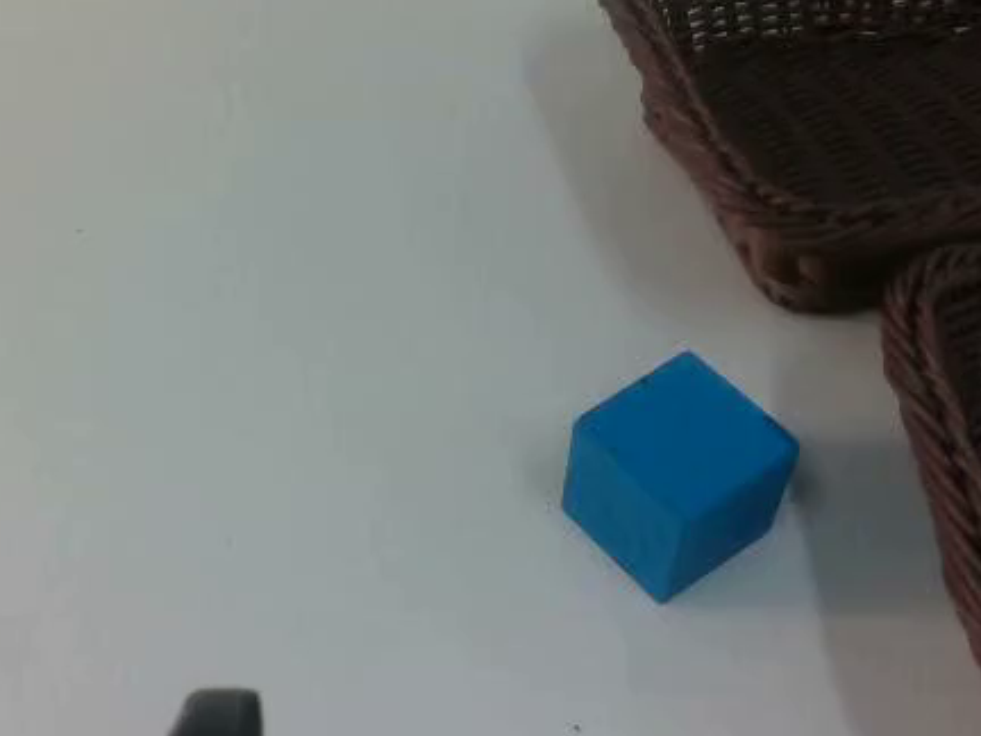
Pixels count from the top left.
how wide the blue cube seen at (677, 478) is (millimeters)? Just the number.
67
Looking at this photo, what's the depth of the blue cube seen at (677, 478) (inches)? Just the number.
16.6
